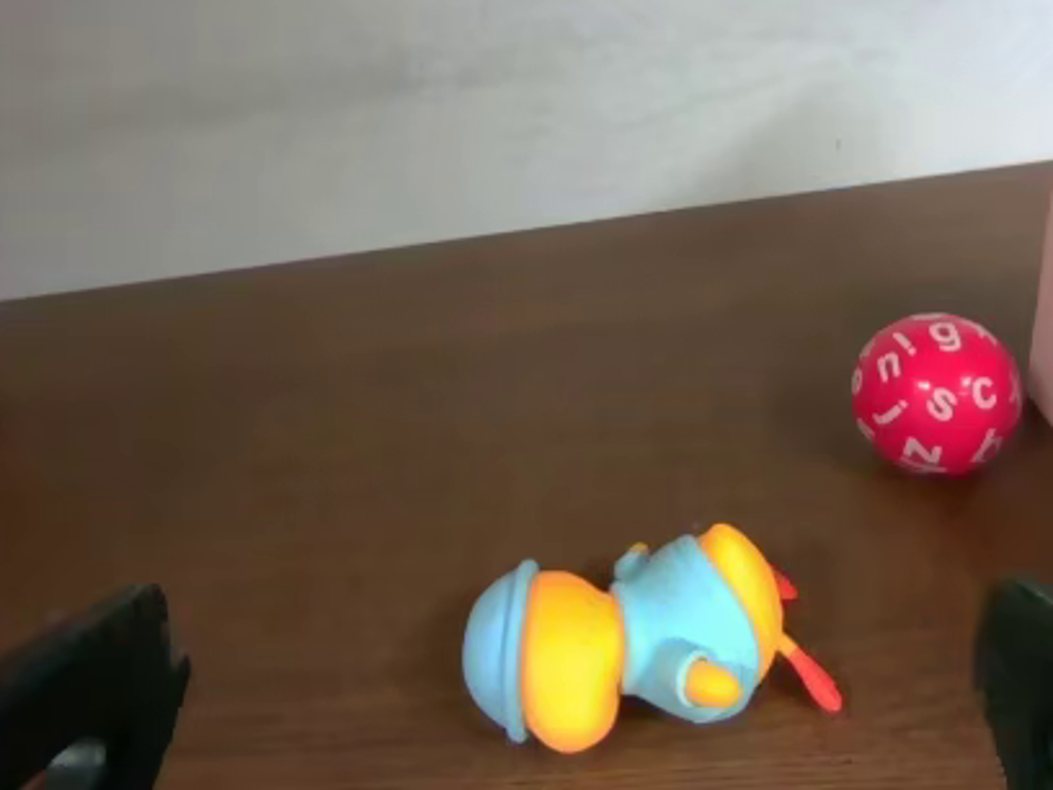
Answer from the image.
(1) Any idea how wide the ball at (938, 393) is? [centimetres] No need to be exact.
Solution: Best guess: 6 cm.
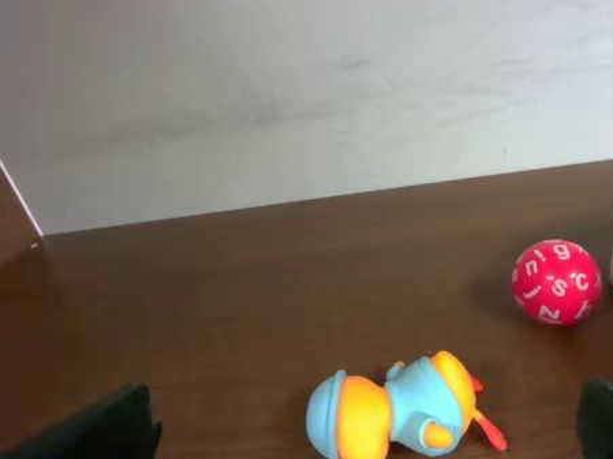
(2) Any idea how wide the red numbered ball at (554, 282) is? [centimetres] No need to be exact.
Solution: Best guess: 6 cm.
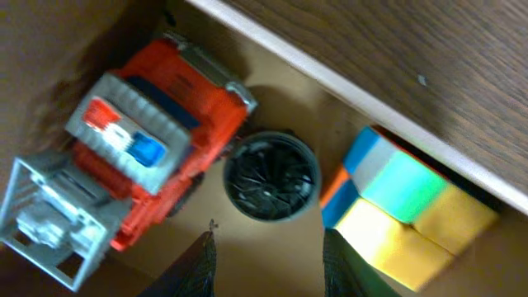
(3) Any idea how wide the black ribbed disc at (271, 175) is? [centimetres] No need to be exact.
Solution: Best guess: 5 cm.
